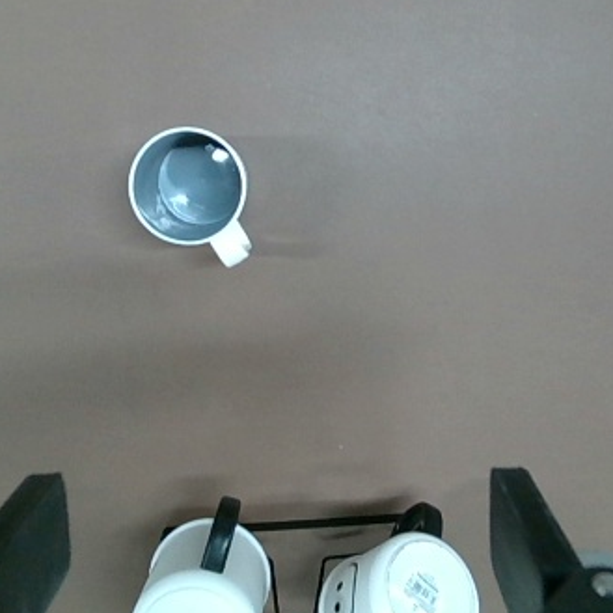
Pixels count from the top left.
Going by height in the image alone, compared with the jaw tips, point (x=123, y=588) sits lower.
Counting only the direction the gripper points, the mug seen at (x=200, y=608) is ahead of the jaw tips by 275 mm.
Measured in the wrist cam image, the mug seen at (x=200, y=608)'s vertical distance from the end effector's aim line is 224 mm down.
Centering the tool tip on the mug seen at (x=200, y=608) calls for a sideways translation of 68 mm left.
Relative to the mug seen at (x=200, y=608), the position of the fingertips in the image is higher.
